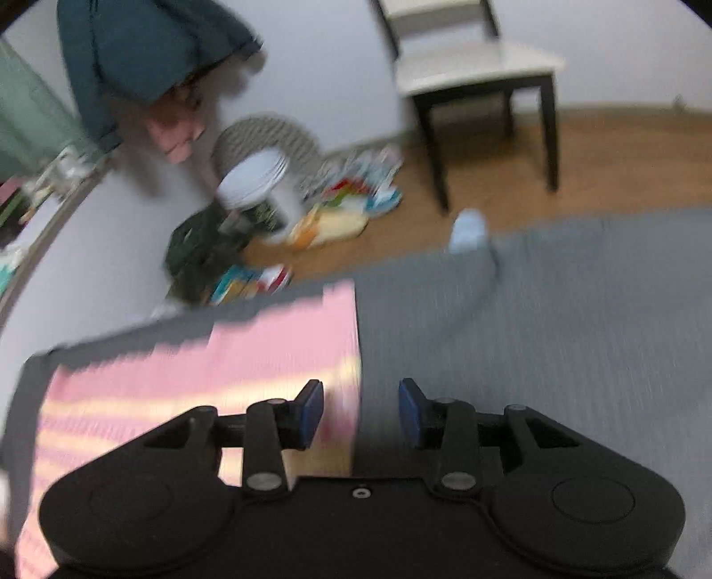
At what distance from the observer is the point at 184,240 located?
3.142 feet

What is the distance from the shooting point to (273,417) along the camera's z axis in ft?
0.274

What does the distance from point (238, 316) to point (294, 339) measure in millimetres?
61

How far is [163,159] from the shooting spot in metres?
1.123

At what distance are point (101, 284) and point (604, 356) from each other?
3.932 ft

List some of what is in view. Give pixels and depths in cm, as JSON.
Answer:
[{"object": "wooden floor", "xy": [623, 164], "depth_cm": 77.3}, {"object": "white bucket", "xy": [263, 191], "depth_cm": 95.6}]

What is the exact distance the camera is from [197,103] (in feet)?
3.090

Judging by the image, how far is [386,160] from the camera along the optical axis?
42.08 inches

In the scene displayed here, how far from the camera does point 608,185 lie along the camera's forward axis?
75.6 centimetres

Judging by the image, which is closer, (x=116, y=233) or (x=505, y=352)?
(x=505, y=352)

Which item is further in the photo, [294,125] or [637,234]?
[294,125]

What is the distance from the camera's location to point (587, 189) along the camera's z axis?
77.5 cm

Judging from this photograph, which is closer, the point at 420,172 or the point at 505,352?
the point at 505,352

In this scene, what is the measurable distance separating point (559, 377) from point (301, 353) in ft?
0.460

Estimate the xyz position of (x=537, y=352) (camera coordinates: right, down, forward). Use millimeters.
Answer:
(84, 21, 142)

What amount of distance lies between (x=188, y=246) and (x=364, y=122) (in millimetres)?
823

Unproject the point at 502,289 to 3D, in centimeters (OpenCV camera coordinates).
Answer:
(7.5, -1.1, 16.7)

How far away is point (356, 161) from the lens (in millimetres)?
1109
